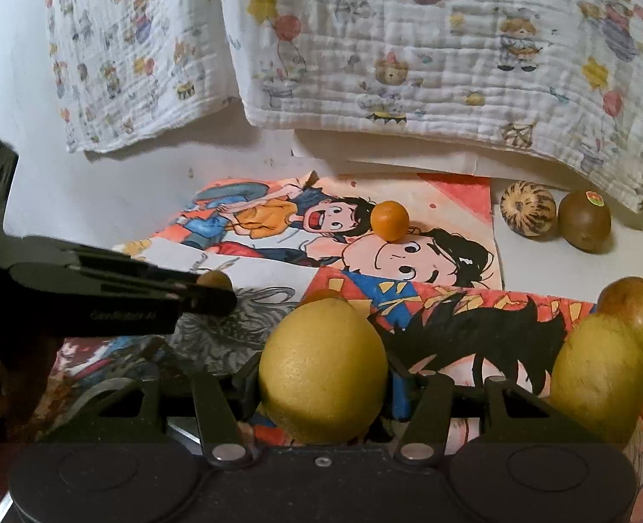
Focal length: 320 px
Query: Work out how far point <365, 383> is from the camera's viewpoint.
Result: 0.101 m
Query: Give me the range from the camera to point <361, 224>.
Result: 0.301 m
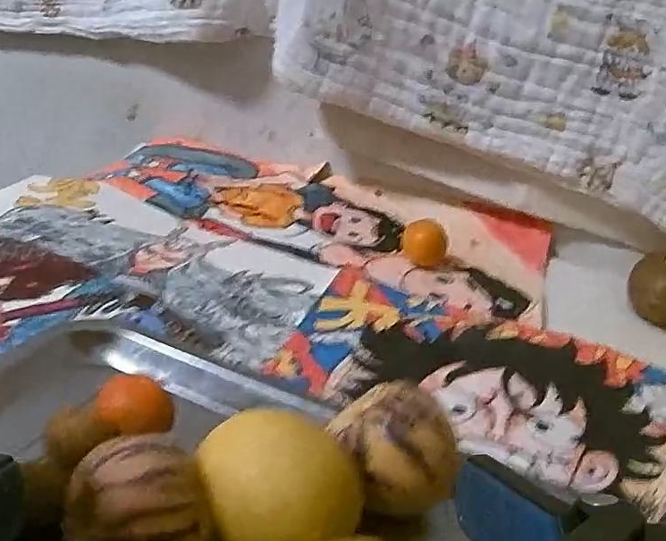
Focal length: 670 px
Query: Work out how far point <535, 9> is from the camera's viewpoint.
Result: 0.456 m
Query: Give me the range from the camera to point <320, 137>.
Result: 0.546 m
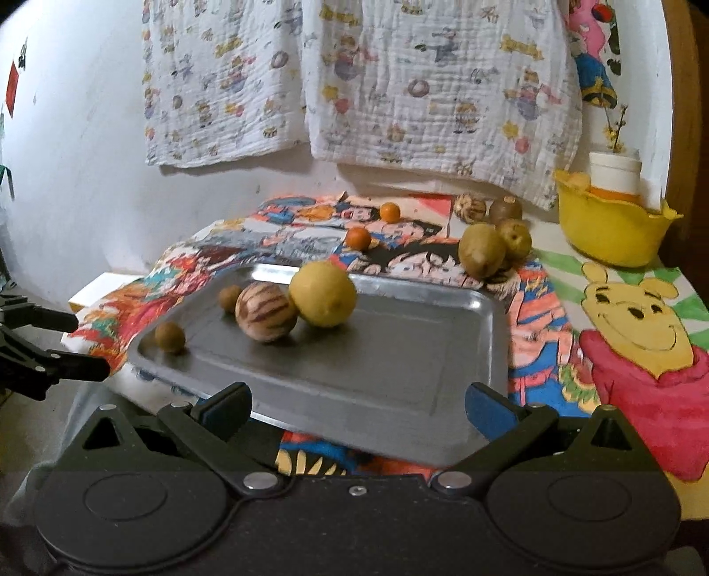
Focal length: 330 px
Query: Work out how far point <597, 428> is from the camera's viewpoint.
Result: 0.066 m
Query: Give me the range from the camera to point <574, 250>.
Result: 0.412 m
